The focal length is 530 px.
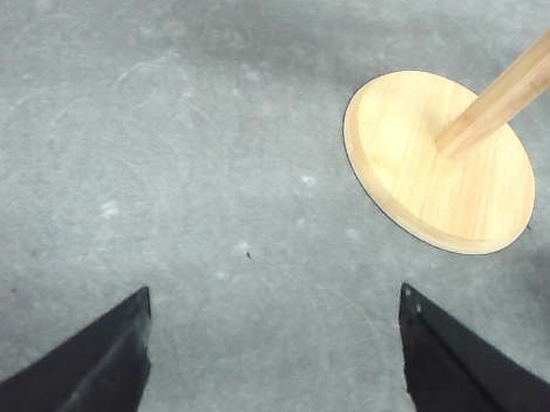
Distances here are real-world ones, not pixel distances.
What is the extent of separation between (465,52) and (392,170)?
0.623 ft

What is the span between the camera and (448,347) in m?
0.084

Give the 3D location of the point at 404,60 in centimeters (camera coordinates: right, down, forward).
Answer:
(11.0, -12.3, 44.0)

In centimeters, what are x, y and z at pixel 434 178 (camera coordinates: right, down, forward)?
(11.1, -1.9, 36.6)

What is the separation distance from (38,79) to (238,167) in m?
0.130

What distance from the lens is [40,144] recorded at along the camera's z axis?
11.60 inches

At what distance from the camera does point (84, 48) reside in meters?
0.336

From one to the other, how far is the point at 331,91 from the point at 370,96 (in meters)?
0.030

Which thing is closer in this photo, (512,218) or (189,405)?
(189,405)

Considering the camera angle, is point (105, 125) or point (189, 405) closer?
point (189, 405)

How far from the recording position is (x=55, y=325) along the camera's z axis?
254 mm

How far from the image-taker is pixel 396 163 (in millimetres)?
362

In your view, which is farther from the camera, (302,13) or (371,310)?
(302,13)

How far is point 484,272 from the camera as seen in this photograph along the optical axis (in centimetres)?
35.7

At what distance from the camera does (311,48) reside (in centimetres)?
40.8

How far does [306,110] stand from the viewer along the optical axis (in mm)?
375

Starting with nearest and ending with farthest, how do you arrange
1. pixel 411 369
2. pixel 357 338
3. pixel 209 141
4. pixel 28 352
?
pixel 411 369, pixel 28 352, pixel 357 338, pixel 209 141

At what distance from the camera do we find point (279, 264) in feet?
1.013

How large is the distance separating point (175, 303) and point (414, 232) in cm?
16.5

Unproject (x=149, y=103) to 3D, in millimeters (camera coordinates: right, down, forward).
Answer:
(-80, -65, 332)

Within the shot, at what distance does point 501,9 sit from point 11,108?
1.555 feet

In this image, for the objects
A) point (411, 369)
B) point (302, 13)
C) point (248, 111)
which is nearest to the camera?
point (411, 369)

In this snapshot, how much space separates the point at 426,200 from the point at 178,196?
16.5 centimetres
